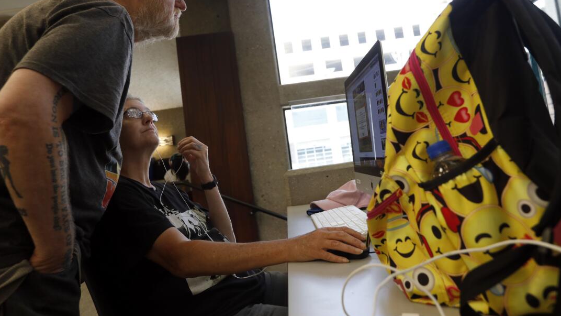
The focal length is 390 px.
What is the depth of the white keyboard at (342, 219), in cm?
136.6
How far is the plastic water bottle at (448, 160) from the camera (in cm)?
61.4
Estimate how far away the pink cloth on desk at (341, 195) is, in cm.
180.8
